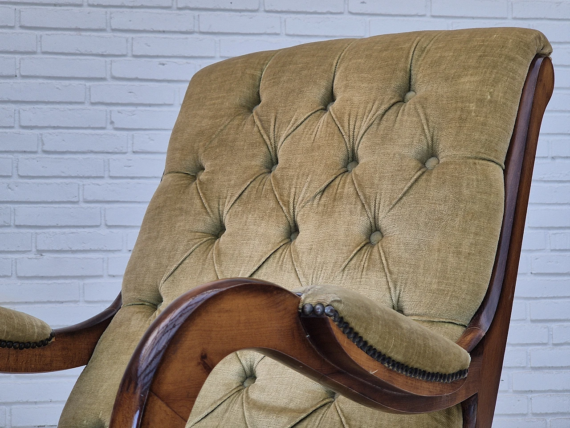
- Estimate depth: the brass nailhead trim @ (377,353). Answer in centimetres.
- 115.3 centimetres from the camera.
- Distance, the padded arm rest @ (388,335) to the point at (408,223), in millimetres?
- About 444 millimetres, straight-line.
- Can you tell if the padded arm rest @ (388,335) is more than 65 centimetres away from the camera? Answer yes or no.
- Yes
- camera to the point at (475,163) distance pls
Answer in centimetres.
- Estimated at 155.8 centimetres.
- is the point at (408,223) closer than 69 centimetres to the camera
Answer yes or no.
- No
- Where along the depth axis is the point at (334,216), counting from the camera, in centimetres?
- It's about 167.5 centimetres away.
